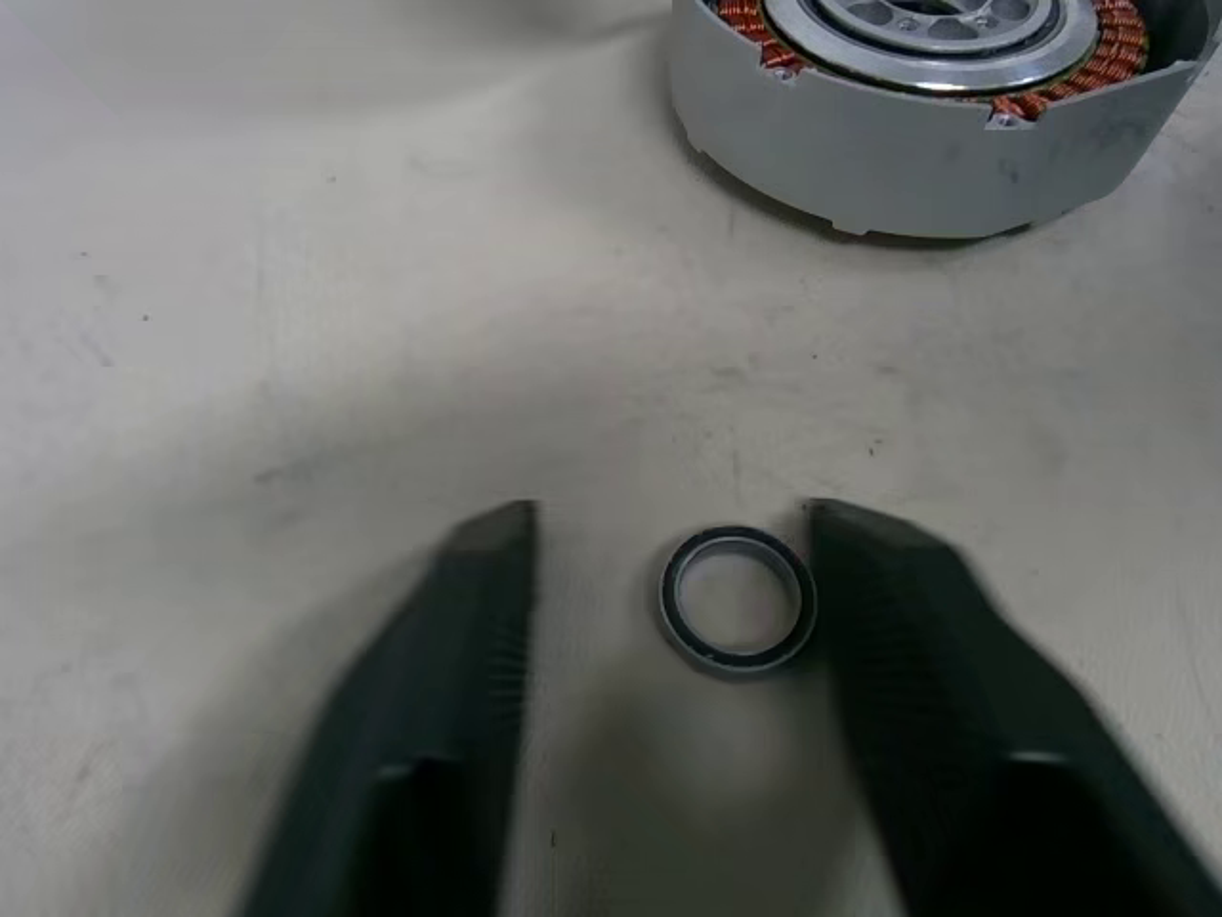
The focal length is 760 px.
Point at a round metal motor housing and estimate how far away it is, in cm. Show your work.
Position in the image: (898, 157)
Edges: (680, 119), (1165, 119)
Apparent size = 1165 − 680 = 485 px
Actual size ≈ 8.2 cm
Distance = focal length × actual size ÷ apparent size = 760 × 8.2 ÷ 485 = 12.8 cm
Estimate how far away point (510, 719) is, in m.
0.088
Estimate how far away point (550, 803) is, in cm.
8.7
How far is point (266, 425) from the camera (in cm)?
11.8
